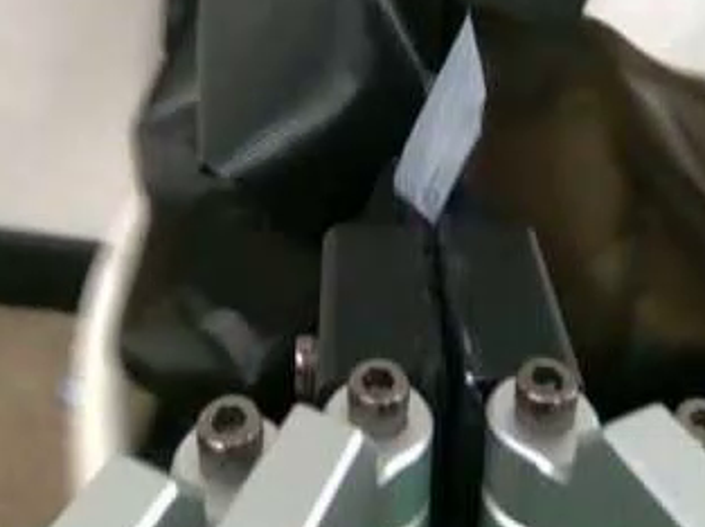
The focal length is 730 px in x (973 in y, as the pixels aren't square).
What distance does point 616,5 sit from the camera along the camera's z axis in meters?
0.58

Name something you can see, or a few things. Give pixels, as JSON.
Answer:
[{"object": "black film", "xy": [311, 86]}]

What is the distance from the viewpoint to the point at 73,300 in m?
0.55

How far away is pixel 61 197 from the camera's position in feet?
1.67

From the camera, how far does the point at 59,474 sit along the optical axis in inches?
18.63

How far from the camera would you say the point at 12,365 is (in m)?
0.50

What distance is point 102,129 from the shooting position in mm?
495

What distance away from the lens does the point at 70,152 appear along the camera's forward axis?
19.44 inches
